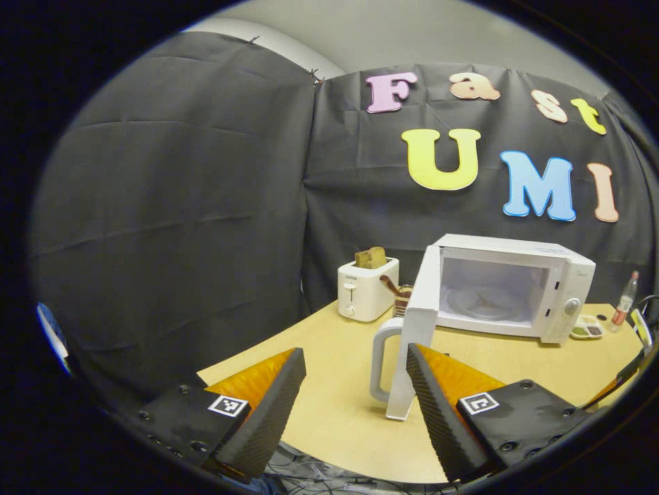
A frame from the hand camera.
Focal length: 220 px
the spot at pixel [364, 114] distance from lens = 92.7 cm
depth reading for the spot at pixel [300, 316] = 112.9 cm
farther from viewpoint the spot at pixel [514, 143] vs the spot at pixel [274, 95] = The spot at pixel [274, 95]
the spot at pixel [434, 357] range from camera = 10.9 cm
